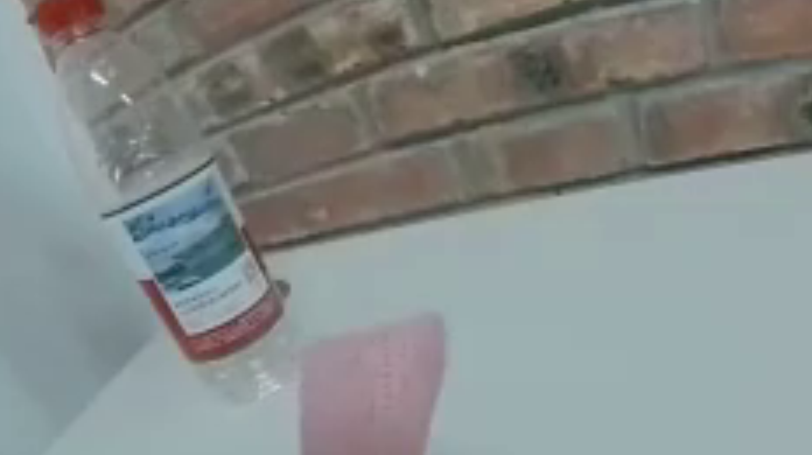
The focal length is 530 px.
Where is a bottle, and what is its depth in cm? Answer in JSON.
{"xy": [141, 148], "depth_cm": 22.6}
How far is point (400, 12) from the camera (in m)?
0.337
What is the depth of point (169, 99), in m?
0.232
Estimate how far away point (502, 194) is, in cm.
38.7
